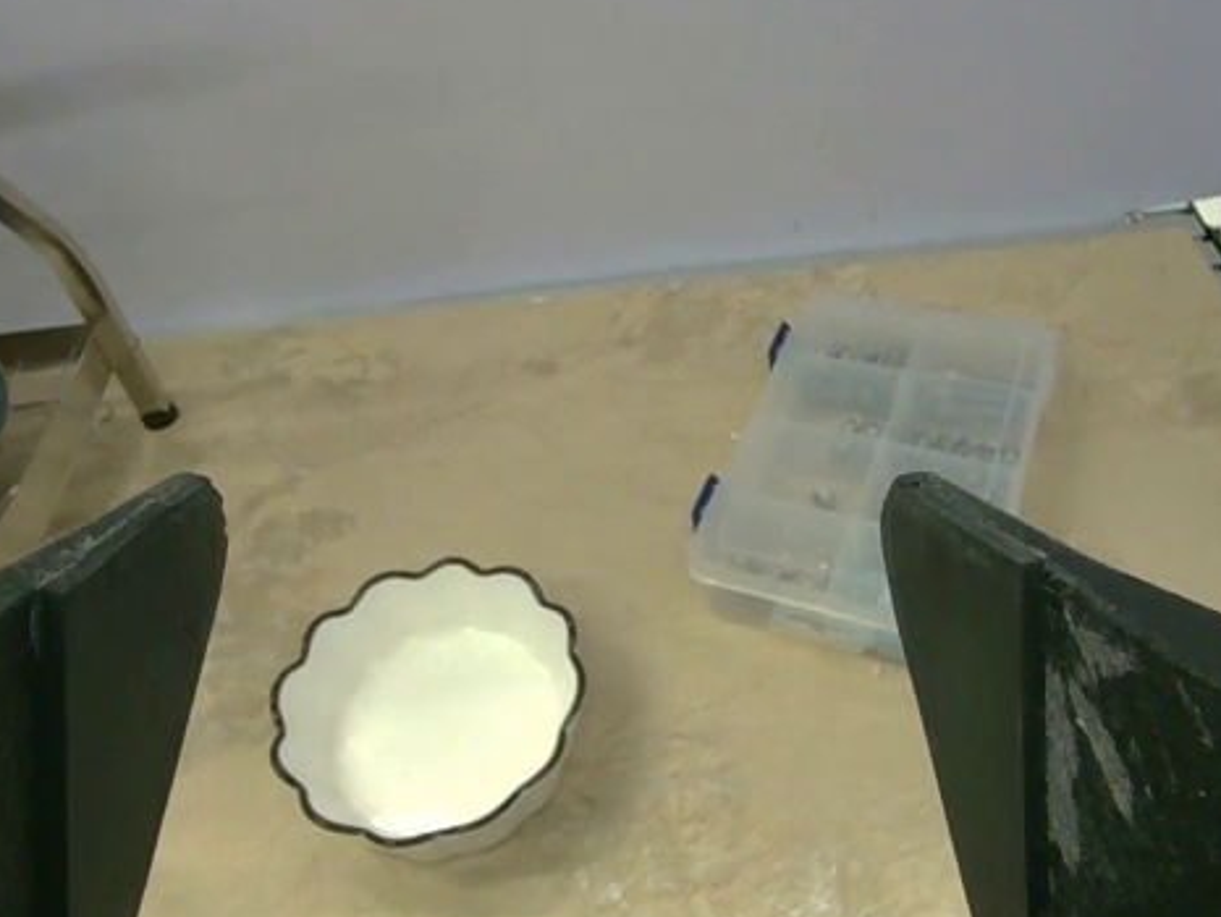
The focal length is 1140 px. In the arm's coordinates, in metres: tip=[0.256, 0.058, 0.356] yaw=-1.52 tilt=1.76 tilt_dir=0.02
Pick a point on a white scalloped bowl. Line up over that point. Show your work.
White scalloped bowl: at (431, 692)
Spot straight below the gripper: below the image
Gap right in the image ≈ -0.125 m
Gap up in the image ≈ 0.207 m
Image right, in the arm's axes = (cos(yaw), sin(yaw)) = (cos(-1.52), sin(-1.52)) = (0.051, -0.999)
Image up, in the arm's axes = (-sin(yaw), cos(yaw)) = (0.999, 0.051)
Move = gap right · image right + gap up · image up = -0.125 · (0.051, -0.999) + 0.207 · (0.999, 0.051) = (0.200, 0.135) m
Goal = tip + move = (0.256, 0.058) + (0.200, 0.135) = (0.456, 0.193) m
Length of the move = √(0.200² + 0.135²) = 0.241 m
Lined up to begin with (within 0.02 m)? 0.241 ≥ 0.02, so no
